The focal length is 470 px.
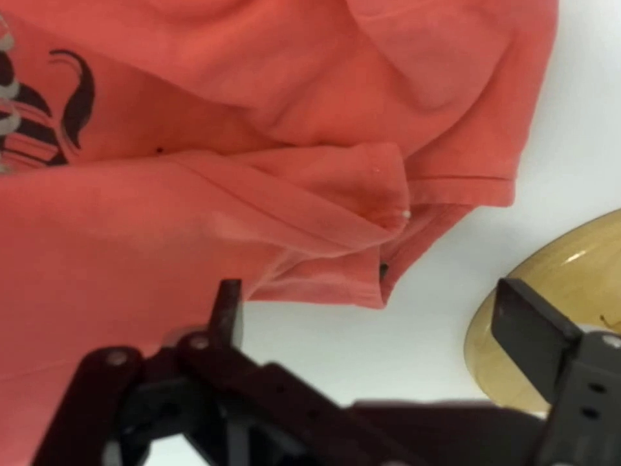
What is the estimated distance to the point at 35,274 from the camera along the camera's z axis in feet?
0.500

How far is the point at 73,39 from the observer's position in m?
0.131

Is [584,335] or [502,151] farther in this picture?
[502,151]

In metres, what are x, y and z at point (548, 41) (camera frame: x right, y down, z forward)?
(0.078, -0.063, 0.163)

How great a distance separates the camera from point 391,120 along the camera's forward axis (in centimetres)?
16.5

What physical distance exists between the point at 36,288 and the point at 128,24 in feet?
0.298

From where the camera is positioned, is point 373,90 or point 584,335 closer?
point 584,335

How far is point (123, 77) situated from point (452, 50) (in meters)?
0.102

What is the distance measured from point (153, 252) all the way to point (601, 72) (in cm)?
18.2

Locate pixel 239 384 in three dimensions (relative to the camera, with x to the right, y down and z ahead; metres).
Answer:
(-0.014, 0.030, 0.092)

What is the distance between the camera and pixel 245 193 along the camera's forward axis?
0.160 m

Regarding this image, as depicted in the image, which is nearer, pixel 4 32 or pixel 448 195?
pixel 4 32

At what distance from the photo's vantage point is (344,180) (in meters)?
0.166

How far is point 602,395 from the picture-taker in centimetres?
9.3

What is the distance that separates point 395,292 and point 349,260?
0.213ft

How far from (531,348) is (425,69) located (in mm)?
90

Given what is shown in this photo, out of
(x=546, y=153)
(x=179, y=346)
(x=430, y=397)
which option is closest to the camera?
(x=179, y=346)

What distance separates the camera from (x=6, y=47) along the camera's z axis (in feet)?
0.428

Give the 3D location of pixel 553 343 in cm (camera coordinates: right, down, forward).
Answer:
(6.5, 3.0, 13.2)

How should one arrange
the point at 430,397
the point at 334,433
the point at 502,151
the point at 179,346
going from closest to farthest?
the point at 334,433
the point at 179,346
the point at 502,151
the point at 430,397

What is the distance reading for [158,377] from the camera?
0.356 ft

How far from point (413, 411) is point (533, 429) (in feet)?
0.069

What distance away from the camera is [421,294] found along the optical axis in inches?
9.93
